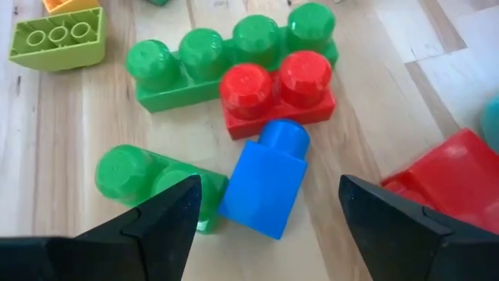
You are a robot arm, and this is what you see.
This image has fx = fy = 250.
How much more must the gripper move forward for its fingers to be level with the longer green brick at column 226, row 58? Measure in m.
0.058 metres ahead.
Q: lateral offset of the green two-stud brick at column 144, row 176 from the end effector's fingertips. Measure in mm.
61 millimetres left to line up with the green two-stud brick at column 144, row 176.
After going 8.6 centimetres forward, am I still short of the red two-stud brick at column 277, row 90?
No
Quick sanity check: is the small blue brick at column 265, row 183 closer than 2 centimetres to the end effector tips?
Yes
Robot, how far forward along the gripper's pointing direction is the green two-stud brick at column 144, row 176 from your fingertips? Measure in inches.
0.5 inches or so.
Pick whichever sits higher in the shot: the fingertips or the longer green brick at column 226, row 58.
In the shot, the longer green brick at column 226, row 58 appears higher than the fingertips.
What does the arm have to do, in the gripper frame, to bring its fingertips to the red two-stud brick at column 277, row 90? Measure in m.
In the end effector's own frame, reaching the red two-stud brick at column 277, row 90 takes a move of 0.004 metres right, 0.035 metres up and 0.046 metres forward.
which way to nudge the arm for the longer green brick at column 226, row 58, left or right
Confirmed: left.
